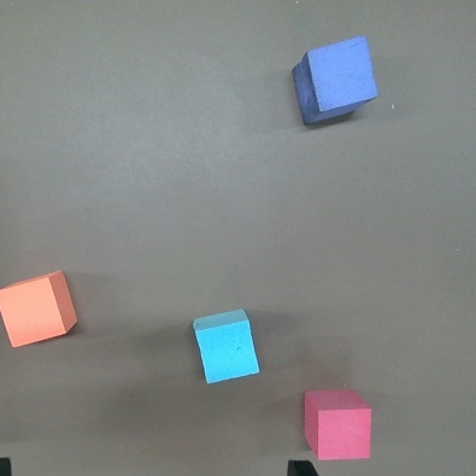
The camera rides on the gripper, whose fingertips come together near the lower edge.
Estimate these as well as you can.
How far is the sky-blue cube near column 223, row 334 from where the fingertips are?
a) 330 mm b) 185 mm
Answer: a
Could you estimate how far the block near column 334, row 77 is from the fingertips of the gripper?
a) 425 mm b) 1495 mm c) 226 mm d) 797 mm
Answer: a
